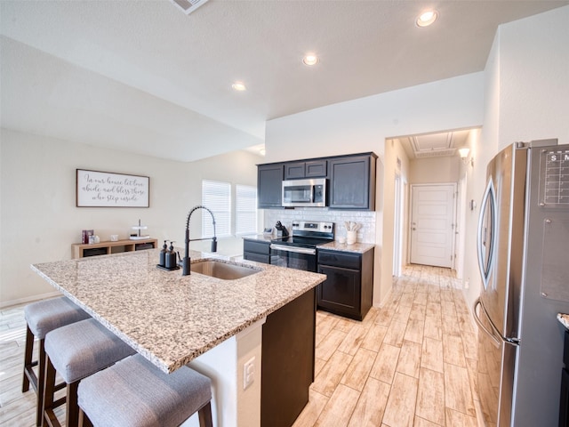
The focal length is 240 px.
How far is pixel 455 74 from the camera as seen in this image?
2.65 metres

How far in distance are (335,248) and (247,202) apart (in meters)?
4.61

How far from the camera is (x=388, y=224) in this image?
3439 mm

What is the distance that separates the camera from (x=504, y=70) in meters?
1.91

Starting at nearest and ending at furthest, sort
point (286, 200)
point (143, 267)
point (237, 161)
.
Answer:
point (143, 267)
point (286, 200)
point (237, 161)

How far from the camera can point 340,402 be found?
1.72 metres

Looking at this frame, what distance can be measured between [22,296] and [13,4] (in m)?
3.65

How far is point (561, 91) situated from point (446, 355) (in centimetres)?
240

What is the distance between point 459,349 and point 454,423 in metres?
1.03

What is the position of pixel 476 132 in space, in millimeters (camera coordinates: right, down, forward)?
(2514, -1056, 3088)

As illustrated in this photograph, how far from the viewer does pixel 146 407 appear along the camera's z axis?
33.5 inches

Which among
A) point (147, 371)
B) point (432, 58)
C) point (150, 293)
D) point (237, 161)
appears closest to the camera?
point (147, 371)

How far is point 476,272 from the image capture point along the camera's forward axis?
8.18 ft

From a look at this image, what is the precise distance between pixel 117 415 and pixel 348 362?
1900mm

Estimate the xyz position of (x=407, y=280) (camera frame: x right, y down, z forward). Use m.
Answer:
(2.42, 1.32, 4.62)

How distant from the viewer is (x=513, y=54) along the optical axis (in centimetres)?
189

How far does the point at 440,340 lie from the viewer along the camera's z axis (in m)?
2.53

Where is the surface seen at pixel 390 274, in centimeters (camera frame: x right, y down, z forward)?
(172, 99, 382)

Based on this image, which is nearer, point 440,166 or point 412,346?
point 412,346

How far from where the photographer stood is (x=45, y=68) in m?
2.43

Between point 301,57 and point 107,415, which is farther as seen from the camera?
point 301,57

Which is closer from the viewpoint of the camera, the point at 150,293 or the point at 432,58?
the point at 150,293

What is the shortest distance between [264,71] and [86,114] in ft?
8.26
